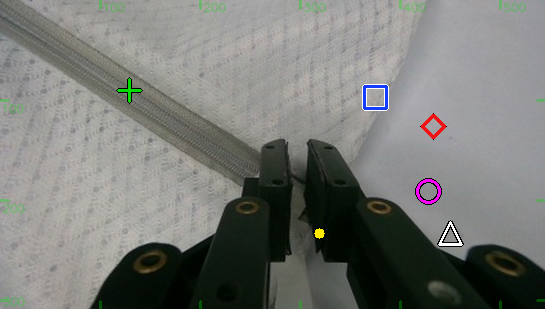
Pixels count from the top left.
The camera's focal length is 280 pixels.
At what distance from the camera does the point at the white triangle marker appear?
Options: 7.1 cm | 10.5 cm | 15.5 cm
10.5 cm
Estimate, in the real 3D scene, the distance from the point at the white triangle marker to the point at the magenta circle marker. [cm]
1.7 cm
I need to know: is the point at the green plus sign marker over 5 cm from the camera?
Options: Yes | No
Yes
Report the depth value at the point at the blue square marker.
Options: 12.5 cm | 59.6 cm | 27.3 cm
12.5 cm
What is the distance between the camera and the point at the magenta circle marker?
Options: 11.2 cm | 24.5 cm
11.2 cm
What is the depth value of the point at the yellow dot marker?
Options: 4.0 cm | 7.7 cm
7.7 cm
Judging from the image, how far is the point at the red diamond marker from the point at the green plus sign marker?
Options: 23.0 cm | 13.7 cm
13.7 cm
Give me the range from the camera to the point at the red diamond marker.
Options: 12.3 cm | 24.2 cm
12.3 cm
